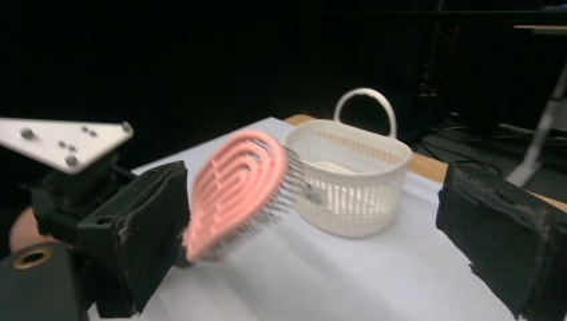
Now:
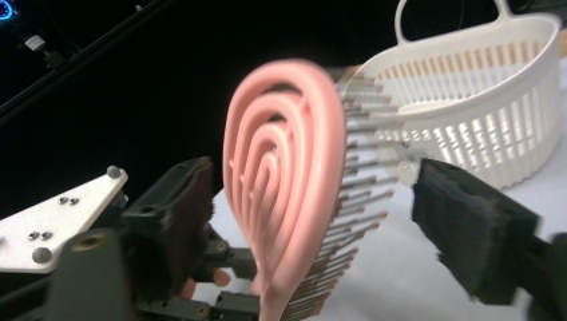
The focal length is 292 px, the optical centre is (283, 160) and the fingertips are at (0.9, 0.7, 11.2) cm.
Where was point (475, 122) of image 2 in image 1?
[351, 189]
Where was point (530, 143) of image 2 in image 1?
[375, 215]
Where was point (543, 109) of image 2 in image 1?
[388, 197]
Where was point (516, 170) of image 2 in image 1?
[363, 229]
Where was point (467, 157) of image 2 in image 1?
[339, 209]
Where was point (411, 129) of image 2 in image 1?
[316, 178]
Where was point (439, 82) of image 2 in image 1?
[348, 154]
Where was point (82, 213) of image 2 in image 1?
[97, 145]
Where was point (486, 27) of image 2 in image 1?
[381, 137]
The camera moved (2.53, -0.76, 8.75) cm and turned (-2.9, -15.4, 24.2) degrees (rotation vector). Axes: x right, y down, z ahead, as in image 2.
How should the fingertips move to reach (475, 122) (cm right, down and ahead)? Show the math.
In image 1: (351, 189)
Lens distortion: small
Corrected for the turn = (351, 189) rotated by (2.9, 15.4, -24.2) degrees = (443, 126)
Parallax in x = 443 − 475 = -32 px
Pixels from centre = 443 − 283 = 160 px
Depth = (focal length × move right − pixels from centre × move ahead) ÷ parallax = (292 × 2.53 − 160 × 8.75) ÷ (-32) = (738.76 − 1400) ÷ (-32) = -661.24 ÷ (-32) = 20.7 cm
Right of the camera ≈ 13.8 cm
Down from the camera ≈ -2.7 cm
From the fingertips = (right, down, depth) − fingertips = (13.8, -2.7, 20.7) − (0.9, 0.7, 11.2) = (12.9, -3.4, 9.5) cm
If I closed now, would that point be between the fingertips? no
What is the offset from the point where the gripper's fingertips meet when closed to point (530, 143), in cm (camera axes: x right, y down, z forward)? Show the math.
In image 1: (375, 215)
Lens distortion: small
Corrected for the turn = (375, 215) rotated by (2.9, 15.4, -24.2) degrees = (483, 141)
Parallax in x = 483 − 530 = -47 px
Pixels from centre = 483 − 283 = 200 px
Depth = (focal length × move right − pixels from centre × move ahead) ÷ parallax = (292 × 2.53 − 200 × 8.75) ÷ (-47) = (738.76 − 1750) ÷ (-47) = -1011.24 ÷ (-47) = 21.5 cm
Right of the camera ≈ 18.4 cm
Down from the camera ≈ -1.2 cm
From the fingertips = (right, down, depth) − fingertips = (18.4, -1.2, 21.5) − (0.9, 0.7, 11.2) = (17.5, -1.9, 10.3) cm
If I closed now, would that point be between the fingertips? no
